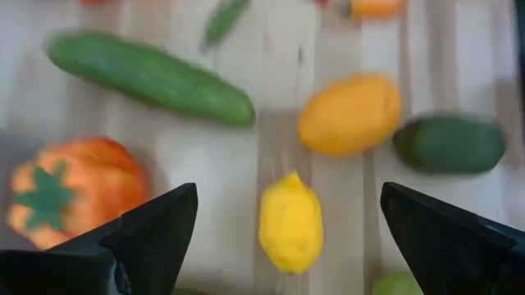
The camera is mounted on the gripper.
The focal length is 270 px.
Query: Which piece, right or left, would the long cucumber land in if the picture were sliced top to bottom at a point between the long cucumber and the dark green avocado?
Result: Left
Query: Suppose the dark green avocado is rotated so it points at the long cucumber. Does it then point left or right in the camera's view?
Result: Left
Query: Seen from the wrist camera, if a straight sideways move brings the gripper against the orange mango-shaped fruit at [350, 113], which side of the orange mango-shaped fruit at [350, 113], right or left, stays untouched?
Result: Right
